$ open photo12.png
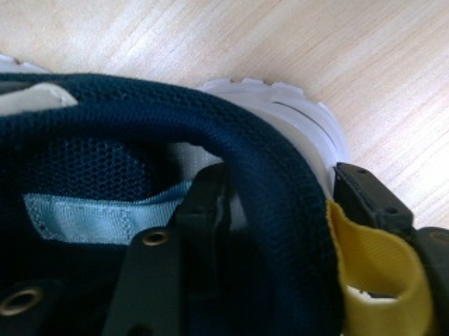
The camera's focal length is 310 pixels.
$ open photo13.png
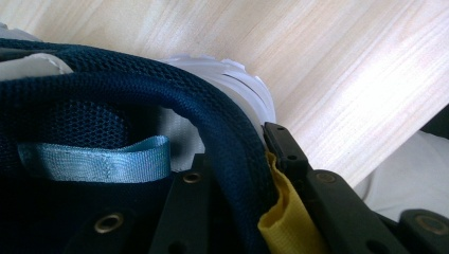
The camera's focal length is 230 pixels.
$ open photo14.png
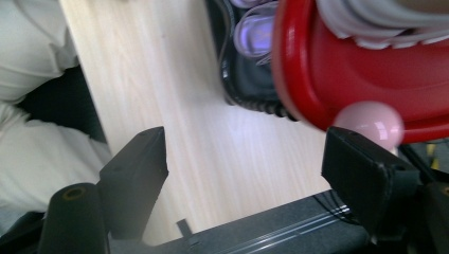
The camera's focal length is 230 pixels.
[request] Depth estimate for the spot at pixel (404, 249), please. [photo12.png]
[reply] approx. 60 millimeters
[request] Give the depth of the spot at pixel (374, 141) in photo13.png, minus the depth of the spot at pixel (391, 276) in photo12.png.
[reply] 141 millimeters
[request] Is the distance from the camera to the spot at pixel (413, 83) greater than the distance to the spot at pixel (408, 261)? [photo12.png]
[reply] yes
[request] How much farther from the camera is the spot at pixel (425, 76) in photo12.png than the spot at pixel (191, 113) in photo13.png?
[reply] 69 millimeters
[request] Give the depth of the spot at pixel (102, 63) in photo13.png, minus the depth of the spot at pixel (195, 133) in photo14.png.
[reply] -379 millimeters
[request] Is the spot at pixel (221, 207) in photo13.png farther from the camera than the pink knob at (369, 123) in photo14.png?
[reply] no
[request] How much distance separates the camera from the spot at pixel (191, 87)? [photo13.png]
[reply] approx. 74 millimeters
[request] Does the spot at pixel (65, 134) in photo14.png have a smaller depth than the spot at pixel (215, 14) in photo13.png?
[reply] no
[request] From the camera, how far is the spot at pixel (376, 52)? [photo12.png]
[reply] approx. 141 millimeters
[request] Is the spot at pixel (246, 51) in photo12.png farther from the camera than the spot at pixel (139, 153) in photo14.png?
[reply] yes
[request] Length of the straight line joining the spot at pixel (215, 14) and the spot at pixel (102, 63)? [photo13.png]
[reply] approx. 127 millimeters
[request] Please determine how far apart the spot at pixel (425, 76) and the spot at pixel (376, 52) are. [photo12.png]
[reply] approx. 29 millimeters
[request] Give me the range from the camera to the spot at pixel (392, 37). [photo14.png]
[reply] approx. 114 millimeters
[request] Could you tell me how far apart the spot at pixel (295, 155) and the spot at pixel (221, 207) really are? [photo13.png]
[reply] approx. 32 millimeters
